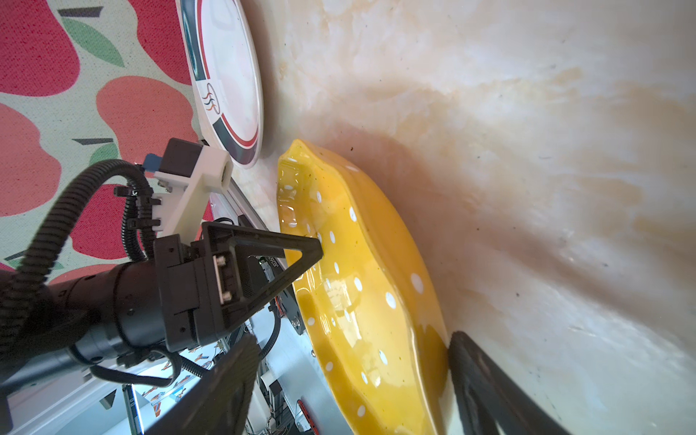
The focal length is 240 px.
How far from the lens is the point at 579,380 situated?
0.329ft

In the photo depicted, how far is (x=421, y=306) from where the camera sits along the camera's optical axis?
0.089 m

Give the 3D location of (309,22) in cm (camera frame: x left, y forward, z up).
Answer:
(2.6, 15.1, 10.8)

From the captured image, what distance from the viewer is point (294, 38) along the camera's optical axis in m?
0.166

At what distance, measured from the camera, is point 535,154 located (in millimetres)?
87

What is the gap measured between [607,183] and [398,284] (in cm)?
7.2

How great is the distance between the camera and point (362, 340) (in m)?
0.180

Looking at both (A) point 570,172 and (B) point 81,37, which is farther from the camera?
(B) point 81,37

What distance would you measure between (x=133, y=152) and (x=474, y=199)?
1.900 feet

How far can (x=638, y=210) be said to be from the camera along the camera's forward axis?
0.073 metres

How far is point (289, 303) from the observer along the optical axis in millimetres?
340

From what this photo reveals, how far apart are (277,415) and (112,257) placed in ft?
2.177

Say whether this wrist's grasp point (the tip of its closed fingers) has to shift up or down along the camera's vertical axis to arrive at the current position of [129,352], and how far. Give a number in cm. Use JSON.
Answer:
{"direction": "down", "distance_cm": 3.9}

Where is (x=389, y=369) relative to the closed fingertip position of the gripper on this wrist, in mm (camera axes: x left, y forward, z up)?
(-25, 63, -47)

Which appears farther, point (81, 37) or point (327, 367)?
point (81, 37)

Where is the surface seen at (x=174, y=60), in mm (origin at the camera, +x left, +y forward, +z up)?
(302, 414, 235)

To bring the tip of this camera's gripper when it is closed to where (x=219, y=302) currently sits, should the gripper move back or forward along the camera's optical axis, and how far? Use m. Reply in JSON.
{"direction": "forward", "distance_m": 0.048}

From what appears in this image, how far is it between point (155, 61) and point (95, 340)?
0.423m

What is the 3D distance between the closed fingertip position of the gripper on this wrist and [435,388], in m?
0.033

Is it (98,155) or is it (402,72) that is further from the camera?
(98,155)

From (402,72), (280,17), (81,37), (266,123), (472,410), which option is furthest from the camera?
(81,37)

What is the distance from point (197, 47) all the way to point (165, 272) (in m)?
0.259

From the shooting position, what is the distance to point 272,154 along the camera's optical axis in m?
0.251

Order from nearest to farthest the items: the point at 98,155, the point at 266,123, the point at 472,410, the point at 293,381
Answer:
the point at 472,410 < the point at 266,123 < the point at 98,155 < the point at 293,381

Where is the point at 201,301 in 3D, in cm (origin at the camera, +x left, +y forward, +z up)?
(8.8, 14.1, -5.1)

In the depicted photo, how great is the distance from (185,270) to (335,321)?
0.121m

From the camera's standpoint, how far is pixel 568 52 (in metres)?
0.073
